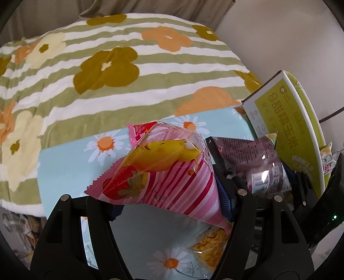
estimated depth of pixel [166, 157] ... 8.0 cm
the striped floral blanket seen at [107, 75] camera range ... 40.3 cm
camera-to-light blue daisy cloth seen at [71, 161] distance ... 13.5 cm
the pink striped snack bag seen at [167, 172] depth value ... 7.7 cm
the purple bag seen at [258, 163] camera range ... 14.0 cm
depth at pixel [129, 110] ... 37.4 cm
